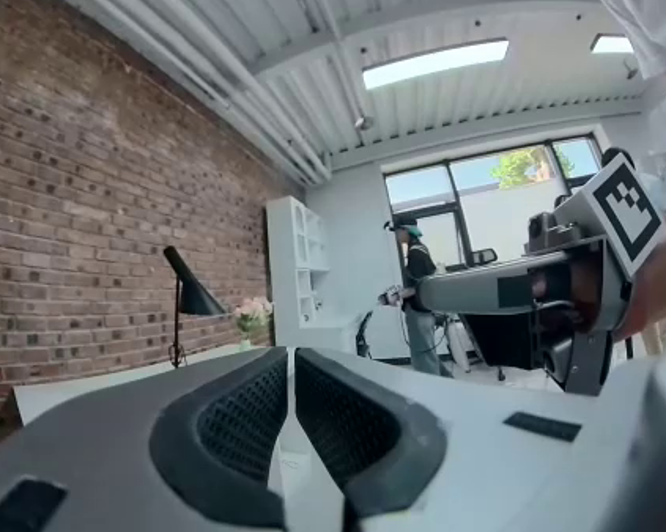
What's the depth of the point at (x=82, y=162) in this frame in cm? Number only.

61

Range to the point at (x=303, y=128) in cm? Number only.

242

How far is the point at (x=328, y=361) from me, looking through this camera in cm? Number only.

10

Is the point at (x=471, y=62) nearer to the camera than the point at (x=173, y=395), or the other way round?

point at (x=173, y=395)

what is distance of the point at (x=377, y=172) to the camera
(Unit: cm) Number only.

310

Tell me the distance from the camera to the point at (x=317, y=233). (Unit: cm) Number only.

267

